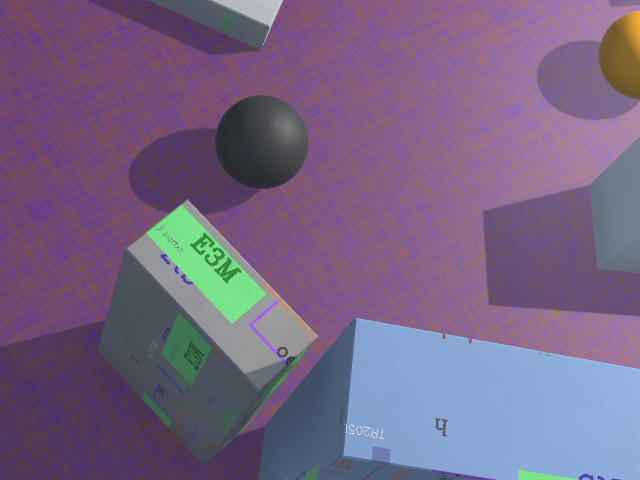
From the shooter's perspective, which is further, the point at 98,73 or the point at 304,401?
the point at 98,73

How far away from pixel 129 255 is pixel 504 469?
0.632ft

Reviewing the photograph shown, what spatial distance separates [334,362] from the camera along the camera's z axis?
570 mm

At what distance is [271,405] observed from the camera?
73.1cm

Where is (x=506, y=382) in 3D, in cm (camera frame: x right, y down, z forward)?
(8.2, 6.2, 55.2)

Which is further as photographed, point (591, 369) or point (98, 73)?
point (98, 73)

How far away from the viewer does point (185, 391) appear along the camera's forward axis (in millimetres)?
644

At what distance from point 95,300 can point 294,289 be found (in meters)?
0.119

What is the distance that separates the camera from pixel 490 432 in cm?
54.1

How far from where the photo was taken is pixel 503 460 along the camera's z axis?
53.8 centimetres

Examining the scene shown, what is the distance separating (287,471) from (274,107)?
22.4cm

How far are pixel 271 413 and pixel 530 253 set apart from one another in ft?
0.670

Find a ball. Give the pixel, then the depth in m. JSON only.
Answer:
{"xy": [261, 142], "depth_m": 0.733}

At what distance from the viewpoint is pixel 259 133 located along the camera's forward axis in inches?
28.88

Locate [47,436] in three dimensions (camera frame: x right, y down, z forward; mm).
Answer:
(-150, 108, 694)

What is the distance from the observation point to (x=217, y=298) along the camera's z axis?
575 millimetres

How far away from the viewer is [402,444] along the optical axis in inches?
20.86

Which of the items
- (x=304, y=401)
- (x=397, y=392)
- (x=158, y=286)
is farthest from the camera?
(x=304, y=401)
